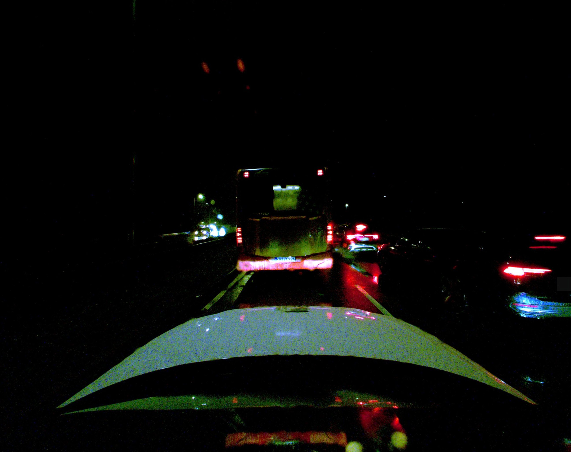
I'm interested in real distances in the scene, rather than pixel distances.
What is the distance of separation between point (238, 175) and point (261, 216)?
1204mm

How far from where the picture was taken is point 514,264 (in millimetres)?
2866

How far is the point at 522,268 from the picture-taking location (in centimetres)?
285

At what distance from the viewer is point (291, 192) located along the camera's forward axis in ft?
18.1

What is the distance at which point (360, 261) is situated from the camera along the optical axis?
891 cm

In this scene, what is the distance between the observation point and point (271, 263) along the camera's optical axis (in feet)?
18.0

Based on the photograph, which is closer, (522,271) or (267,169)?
(522,271)

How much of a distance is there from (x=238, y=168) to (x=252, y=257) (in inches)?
88.2

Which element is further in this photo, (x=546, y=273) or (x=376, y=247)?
(x=376, y=247)

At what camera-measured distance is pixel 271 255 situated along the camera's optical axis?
5477 millimetres

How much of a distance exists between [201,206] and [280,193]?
53153mm

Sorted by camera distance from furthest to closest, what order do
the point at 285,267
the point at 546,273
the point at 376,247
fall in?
the point at 376,247
the point at 285,267
the point at 546,273

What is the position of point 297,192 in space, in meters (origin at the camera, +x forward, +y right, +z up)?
(5.49, 0.21, 0.82)

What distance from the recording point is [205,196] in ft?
215

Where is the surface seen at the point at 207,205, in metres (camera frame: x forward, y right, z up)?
(65.48, -25.17, 5.91)

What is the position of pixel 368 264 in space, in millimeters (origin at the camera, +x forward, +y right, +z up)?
(8174, 3008, -1494)

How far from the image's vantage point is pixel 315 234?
18.0ft

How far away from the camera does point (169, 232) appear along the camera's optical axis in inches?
1186

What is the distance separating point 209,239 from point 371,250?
7.92 m

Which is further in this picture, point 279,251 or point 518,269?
point 279,251

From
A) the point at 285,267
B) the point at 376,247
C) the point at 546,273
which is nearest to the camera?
the point at 546,273

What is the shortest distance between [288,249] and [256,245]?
0.81 metres

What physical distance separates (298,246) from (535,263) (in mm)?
4033
